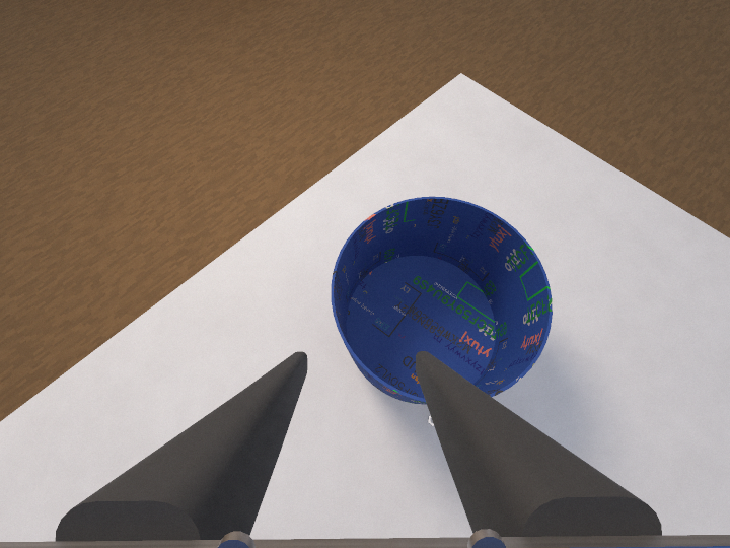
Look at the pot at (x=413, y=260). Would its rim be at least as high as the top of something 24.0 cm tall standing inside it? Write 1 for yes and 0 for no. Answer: 0
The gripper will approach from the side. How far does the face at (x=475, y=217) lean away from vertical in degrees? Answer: approx. 0 degrees
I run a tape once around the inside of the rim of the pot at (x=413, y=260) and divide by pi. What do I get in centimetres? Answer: approx. 17.2 cm
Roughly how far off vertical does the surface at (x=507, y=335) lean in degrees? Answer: approx. 0 degrees
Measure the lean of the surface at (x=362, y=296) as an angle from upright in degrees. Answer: approx. 90 degrees
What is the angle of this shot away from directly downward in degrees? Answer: approx. 22 degrees
